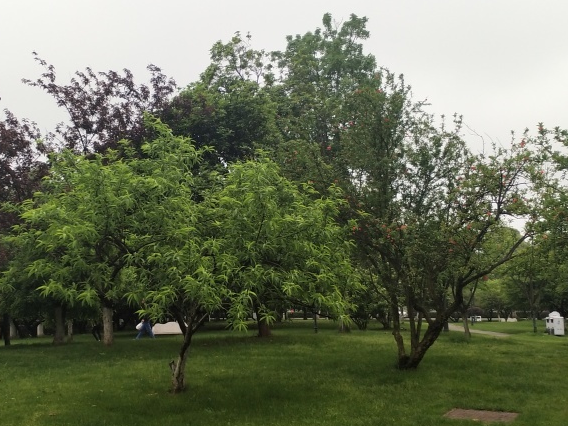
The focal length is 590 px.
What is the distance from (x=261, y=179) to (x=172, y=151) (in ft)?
9.01

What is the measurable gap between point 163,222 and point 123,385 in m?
5.82

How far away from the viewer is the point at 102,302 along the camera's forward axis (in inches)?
574

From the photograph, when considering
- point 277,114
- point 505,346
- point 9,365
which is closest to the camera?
point 9,365

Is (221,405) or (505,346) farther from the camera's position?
(505,346)

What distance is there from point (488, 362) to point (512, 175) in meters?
6.87

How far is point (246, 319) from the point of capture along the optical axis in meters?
13.6

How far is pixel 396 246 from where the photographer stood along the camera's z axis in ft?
58.3

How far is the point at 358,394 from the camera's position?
15.3 m

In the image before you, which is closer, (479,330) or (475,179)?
(475,179)

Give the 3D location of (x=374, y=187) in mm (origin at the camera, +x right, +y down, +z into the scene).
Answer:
(2819, -804, 18974)

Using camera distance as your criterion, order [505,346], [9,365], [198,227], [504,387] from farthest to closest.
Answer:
[505,346] → [9,365] → [504,387] → [198,227]

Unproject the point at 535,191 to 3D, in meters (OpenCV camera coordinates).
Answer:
(6.89, -0.59, 17.03)

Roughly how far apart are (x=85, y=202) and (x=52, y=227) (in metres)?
0.90

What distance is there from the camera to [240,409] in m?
13.6

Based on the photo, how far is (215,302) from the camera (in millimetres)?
11819

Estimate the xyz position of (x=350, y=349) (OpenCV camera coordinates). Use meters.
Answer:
(2.71, 5.66, 24.68)

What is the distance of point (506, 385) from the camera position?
1686 cm

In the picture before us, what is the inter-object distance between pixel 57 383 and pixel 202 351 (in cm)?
798

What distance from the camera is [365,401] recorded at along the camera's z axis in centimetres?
1460

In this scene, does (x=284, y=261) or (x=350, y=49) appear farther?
(x=350, y=49)

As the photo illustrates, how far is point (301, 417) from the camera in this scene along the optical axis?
12985 millimetres

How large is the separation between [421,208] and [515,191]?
2.68 m
